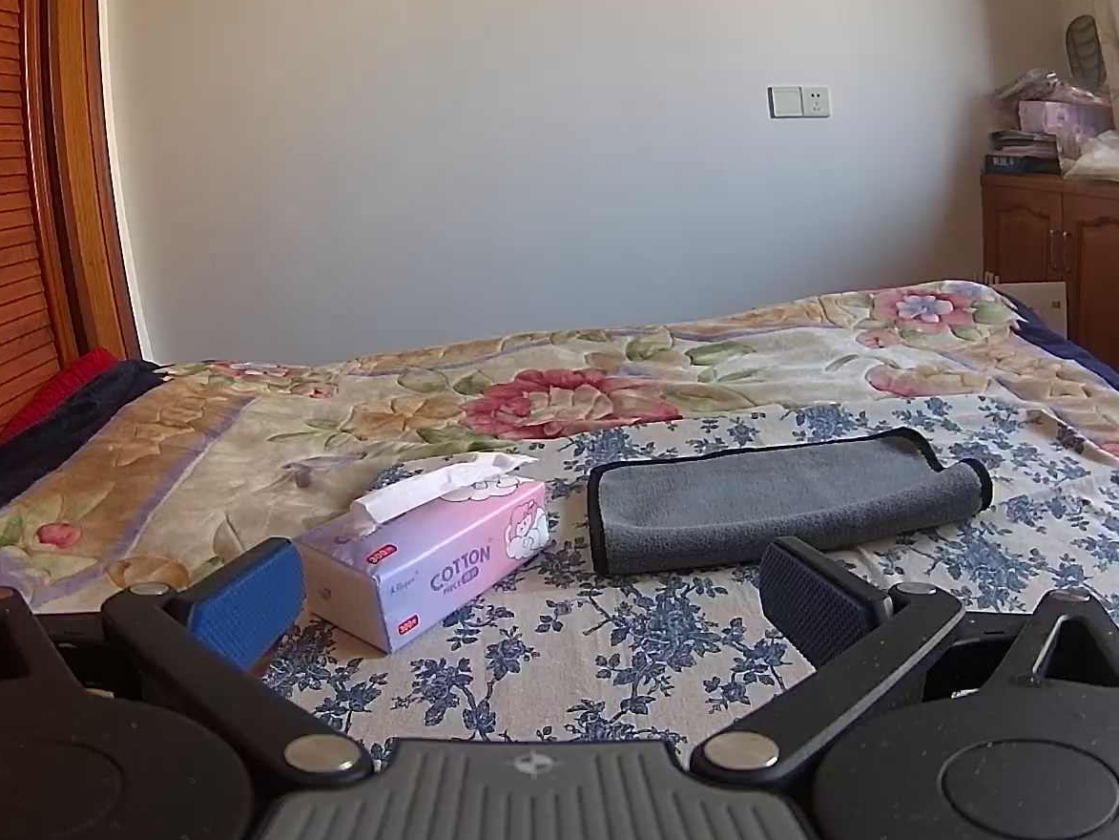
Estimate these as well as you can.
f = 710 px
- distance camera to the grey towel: 0.52 m
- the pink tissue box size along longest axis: 0.17 m
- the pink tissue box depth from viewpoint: 0.41 m
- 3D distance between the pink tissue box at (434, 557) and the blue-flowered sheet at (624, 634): 0.12 m
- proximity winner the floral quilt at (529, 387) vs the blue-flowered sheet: The blue-flowered sheet
